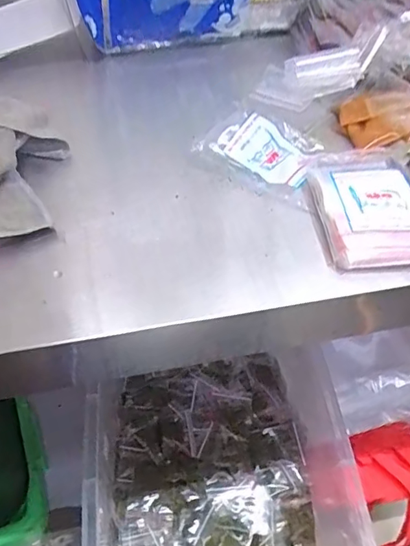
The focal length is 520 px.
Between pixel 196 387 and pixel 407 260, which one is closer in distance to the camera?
pixel 407 260

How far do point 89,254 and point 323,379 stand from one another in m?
0.564

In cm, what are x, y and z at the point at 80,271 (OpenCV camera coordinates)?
(-9.8, -0.1, 40.3)

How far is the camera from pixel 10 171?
45.9cm

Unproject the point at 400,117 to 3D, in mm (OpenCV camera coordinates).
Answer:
(188, -148, 520)

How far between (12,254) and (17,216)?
0.036m

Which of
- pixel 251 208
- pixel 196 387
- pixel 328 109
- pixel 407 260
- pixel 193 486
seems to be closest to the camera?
pixel 407 260

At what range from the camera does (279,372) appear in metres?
0.917

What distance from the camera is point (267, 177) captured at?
0.478m

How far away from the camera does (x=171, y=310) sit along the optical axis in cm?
37.4

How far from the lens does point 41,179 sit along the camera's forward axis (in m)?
0.496

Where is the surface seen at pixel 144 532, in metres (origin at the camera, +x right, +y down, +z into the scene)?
(-0.088, 0.375, 0.712)

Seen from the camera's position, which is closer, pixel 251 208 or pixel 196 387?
pixel 251 208

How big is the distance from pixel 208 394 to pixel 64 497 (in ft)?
1.040

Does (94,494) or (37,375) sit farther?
(94,494)

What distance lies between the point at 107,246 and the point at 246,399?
0.512 meters

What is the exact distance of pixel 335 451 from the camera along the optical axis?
0.793 metres

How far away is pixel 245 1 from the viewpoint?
63.9cm

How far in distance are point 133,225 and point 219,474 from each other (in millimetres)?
467

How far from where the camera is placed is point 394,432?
883 millimetres

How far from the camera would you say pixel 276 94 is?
594mm

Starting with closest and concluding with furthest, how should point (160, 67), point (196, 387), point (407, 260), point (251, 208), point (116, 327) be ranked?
point (116, 327) → point (407, 260) → point (251, 208) → point (160, 67) → point (196, 387)

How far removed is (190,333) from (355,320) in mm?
140
